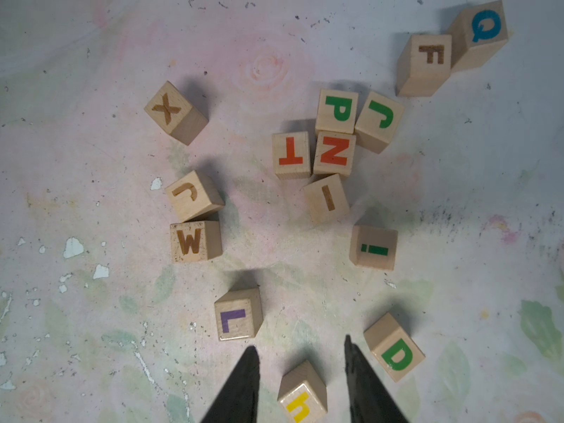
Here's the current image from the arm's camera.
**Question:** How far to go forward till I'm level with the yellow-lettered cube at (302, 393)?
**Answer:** around 1.8 inches

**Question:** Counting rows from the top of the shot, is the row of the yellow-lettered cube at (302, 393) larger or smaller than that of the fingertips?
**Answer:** larger

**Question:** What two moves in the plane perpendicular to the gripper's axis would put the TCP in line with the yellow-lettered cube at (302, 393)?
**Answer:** 0.2 inches right and 4.3 inches down

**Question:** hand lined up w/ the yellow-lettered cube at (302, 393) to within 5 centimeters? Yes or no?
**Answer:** no

